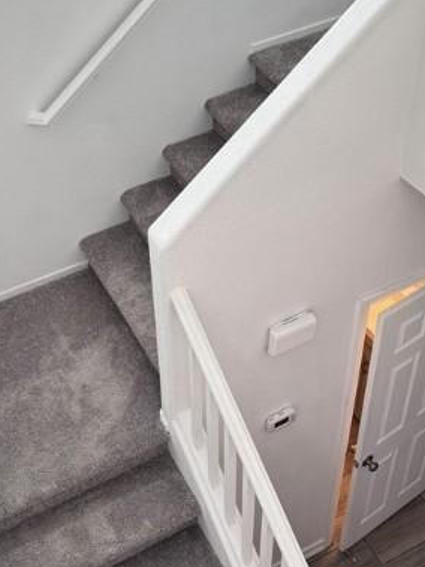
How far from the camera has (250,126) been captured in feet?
10.8

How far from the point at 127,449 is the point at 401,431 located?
6.31 feet

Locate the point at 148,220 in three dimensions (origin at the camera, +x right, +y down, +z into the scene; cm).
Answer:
(-34, -34, 464)

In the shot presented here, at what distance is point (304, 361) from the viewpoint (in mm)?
4344

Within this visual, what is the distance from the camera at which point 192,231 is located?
3.34m

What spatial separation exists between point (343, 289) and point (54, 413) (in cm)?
152

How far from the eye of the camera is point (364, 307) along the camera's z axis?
4.38m

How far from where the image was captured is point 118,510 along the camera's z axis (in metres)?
4.13

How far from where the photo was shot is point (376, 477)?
5425 mm

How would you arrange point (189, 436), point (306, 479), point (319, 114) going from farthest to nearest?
point (306, 479) > point (189, 436) > point (319, 114)

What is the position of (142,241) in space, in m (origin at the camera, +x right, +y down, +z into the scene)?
(-0.39, -0.23, 4.80)

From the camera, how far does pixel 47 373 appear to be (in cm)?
446

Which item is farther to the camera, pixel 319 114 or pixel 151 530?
pixel 151 530

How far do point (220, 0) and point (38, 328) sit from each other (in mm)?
1982

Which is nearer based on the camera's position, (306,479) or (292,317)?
(292,317)

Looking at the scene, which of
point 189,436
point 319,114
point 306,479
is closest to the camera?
point 319,114

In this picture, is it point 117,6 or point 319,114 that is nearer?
point 319,114

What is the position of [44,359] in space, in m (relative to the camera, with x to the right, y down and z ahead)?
(-0.87, 0.39, 4.51)

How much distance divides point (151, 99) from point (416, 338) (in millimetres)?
1912

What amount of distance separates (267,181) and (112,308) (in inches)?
64.1

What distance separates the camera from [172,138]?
475 cm

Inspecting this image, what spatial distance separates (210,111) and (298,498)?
7.29 feet

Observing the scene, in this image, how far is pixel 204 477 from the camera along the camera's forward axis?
398 centimetres
